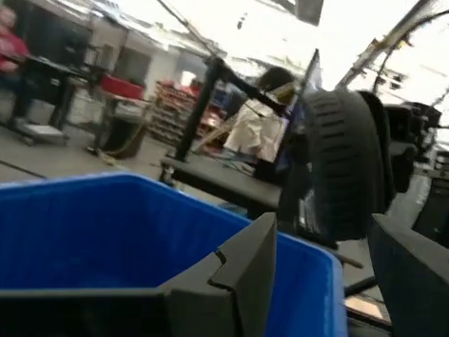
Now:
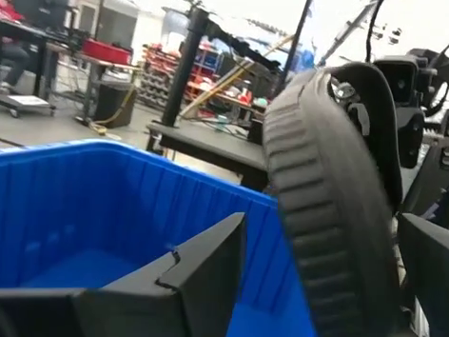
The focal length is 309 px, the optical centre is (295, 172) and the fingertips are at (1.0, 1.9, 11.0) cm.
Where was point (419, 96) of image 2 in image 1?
[414, 138]
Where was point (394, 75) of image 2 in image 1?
[394, 119]
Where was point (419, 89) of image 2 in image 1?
[414, 132]
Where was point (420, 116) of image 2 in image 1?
[413, 150]
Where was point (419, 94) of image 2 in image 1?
[414, 137]
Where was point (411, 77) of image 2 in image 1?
[407, 121]
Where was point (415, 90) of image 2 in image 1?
[410, 132]
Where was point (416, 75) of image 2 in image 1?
[411, 120]
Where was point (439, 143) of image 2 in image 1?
[429, 174]
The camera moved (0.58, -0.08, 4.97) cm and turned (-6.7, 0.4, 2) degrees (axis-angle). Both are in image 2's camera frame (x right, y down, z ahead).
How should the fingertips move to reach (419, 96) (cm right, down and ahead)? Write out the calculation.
In image 1: (414, 138)
Lens distortion: small
Corrected for the turn = (414, 138) rotated by (6.7, -0.4, -2) degrees = (412, 97)
Disparity in x = 412 - 419 = -7 px, too small to triangulate
Depth by eye ≈ 32.3 cm
Right of the camera = (x - centre x) × depth / focal length = (419 - 295) × 32.3 / 309 = 13.0 cm
Down from the camera = (y - centre y) × depth / focal length = (96 - 172) × 32.3 / 309 = -7.9 cm
From the fingertips = (right, down, depth) - fingertips = (13.0, -7.9, 32.3) - (1.0, 1.9, 11.0) = (12.0, -9.8, 21.3) cm
Between the fingers? no
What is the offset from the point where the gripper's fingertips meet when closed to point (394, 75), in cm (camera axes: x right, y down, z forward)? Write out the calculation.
In image 1: (394, 119)
Lens distortion: small
Corrected for the turn = (394, 119) rotated by (6.7, -0.4, -2) degrees = (392, 78)
Disparity in y = 78 - 75 = 3 px, too small to triangulate
Depth by eye ≈ 32.0 cm
Right of the camera = (x - centre x) × depth / focal length = (394 - 295) × 32.0 / 309 = 10.3 cm
Down from the camera = (y - centre y) × depth / focal length = (75 - 172) × 32.0 / 309 = -10.0 cm
From the fingertips = (right, down, depth) - fingertips = (10.3, -10.0, 32.0) - (1.0, 1.9, 11.0) = (9.3, -11.9, 21.0) cm
Between the fingers? no
